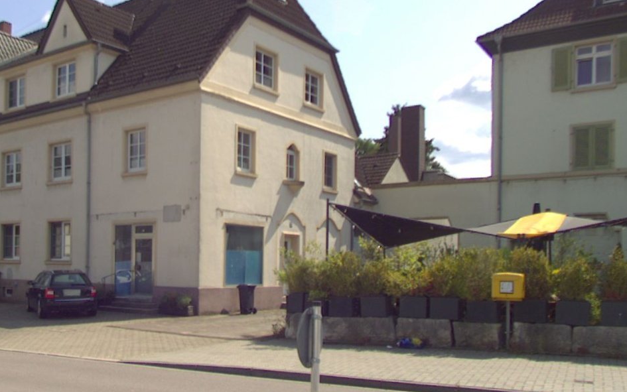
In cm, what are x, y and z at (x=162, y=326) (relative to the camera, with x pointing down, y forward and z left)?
(350, 1780, 415)

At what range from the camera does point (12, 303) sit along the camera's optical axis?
24.9 meters

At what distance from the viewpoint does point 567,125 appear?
27.7m

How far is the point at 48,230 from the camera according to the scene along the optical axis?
2422 centimetres

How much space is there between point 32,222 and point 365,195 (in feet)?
47.6

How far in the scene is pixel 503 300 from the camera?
12.9 m

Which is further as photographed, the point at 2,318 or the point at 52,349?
the point at 2,318

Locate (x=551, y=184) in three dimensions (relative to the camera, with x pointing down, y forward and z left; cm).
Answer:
(-33, 2771, -882)

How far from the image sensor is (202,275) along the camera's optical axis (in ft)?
66.8

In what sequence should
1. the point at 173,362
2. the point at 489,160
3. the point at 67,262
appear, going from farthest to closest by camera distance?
the point at 489,160, the point at 67,262, the point at 173,362

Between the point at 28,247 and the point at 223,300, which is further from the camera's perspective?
the point at 28,247

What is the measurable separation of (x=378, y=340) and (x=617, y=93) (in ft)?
58.2

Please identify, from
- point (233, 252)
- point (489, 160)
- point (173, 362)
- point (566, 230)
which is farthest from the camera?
point (489, 160)

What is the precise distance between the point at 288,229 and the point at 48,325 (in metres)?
10.2

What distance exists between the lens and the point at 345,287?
13944 mm

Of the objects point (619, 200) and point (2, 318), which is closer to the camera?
point (2, 318)

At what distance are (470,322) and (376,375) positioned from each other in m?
3.79

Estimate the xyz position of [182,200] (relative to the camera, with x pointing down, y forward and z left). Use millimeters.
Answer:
(112, 20743, 4140)

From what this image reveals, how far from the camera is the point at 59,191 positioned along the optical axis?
23939mm

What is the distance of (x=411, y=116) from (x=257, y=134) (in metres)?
19.6

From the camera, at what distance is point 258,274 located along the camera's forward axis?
23040 mm

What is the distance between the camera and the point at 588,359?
12.1 meters

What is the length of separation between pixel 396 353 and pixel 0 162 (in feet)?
66.9
